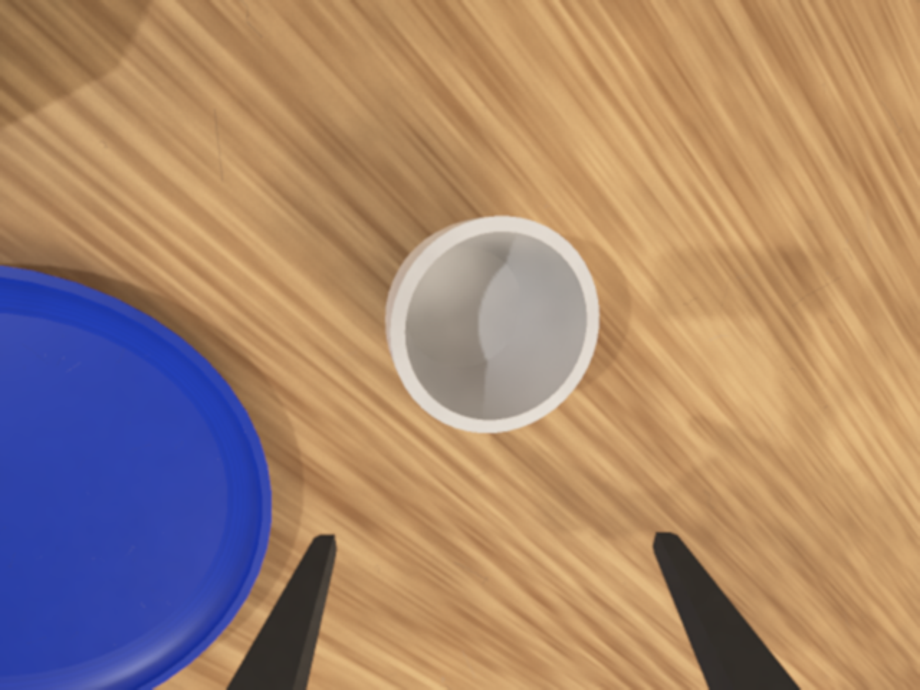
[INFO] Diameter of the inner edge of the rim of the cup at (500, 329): 5.1 cm
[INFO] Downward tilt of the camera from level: 69 degrees
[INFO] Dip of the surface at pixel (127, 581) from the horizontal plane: 0 degrees
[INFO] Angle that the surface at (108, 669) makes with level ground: 23 degrees
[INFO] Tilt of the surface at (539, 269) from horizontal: 80 degrees
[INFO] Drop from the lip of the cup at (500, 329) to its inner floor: 3.5 cm
